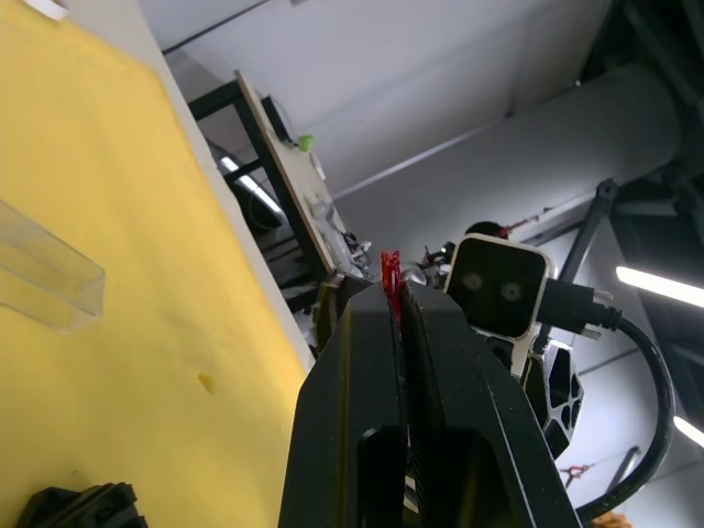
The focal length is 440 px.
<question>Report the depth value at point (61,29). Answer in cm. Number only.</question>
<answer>38.3</answer>
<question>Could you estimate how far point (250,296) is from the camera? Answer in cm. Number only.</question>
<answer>54.2</answer>
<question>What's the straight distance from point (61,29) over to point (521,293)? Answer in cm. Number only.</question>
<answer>44.6</answer>
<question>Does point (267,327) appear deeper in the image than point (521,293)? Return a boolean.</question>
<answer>true</answer>
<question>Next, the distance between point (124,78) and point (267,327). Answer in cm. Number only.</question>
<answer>33.1</answer>
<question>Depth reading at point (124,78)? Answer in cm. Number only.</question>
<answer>47.6</answer>
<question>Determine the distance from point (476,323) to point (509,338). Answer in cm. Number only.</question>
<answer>1.6</answer>
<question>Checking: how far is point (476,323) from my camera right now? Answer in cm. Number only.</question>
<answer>20.4</answer>
